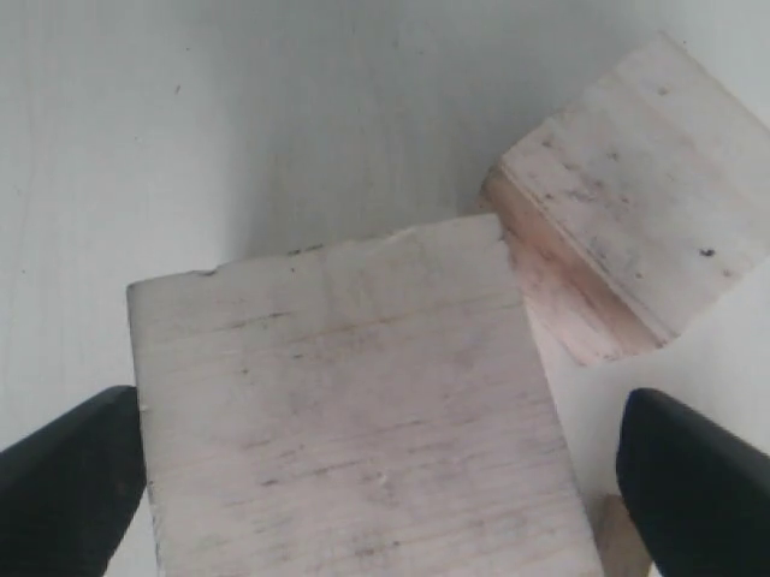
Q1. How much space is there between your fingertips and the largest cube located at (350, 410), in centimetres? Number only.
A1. 0.8

